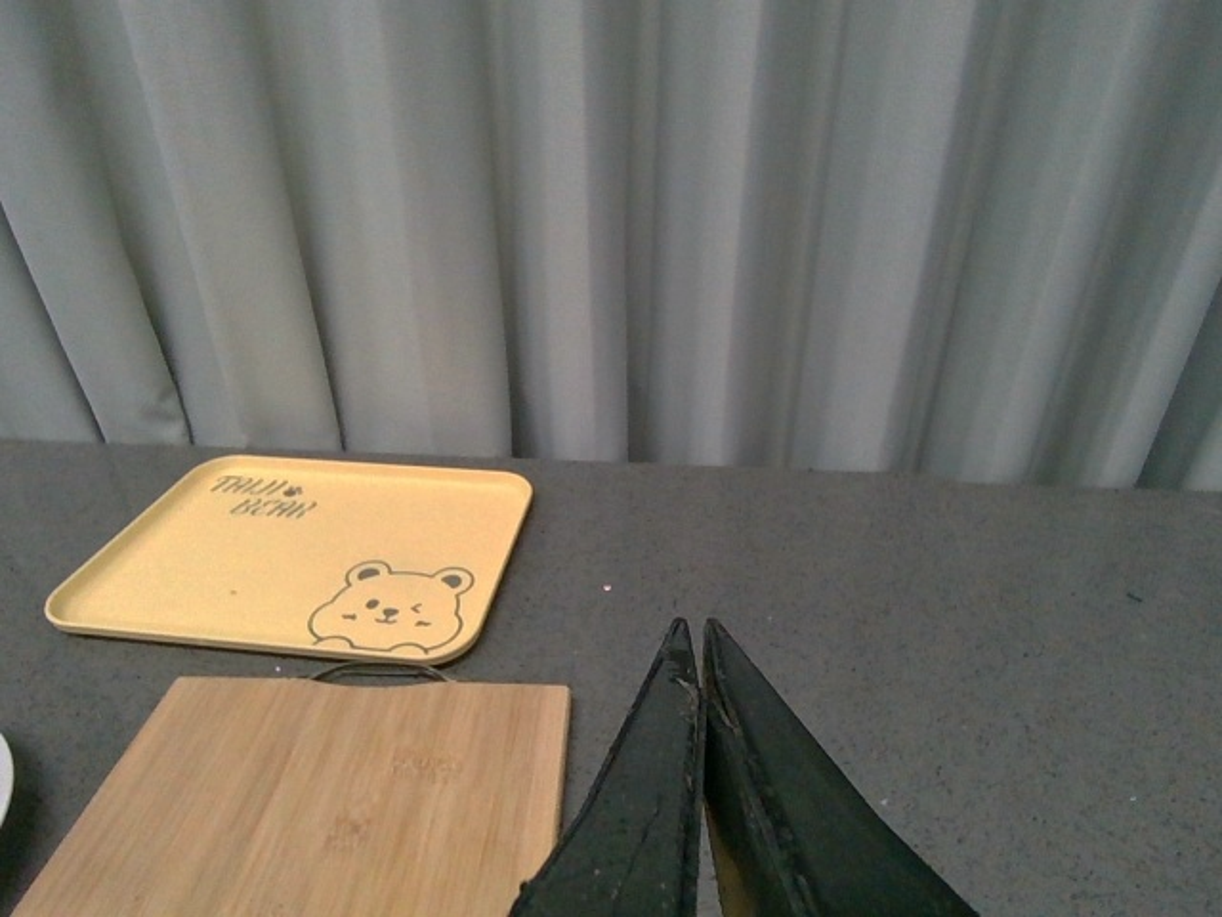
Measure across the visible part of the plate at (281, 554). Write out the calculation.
True span: about 30.5 cm
Edges: (110, 543), (502, 570)
Span in the image = sqrt((502 - 110)^2 + (570 - 543)^2) = 393 px
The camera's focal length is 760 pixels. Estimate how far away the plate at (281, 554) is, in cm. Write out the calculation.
Depth = focal length * true span / span in the image = 760 * 30.5 / 393 = 59.0 cm
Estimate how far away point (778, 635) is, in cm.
50.7
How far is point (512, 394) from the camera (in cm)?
71.7
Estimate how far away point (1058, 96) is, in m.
0.551
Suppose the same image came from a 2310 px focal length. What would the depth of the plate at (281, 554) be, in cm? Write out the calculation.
Depth = focal length * true span / span in the image = 2310 * 30.5 / 393 = 179.3 cm
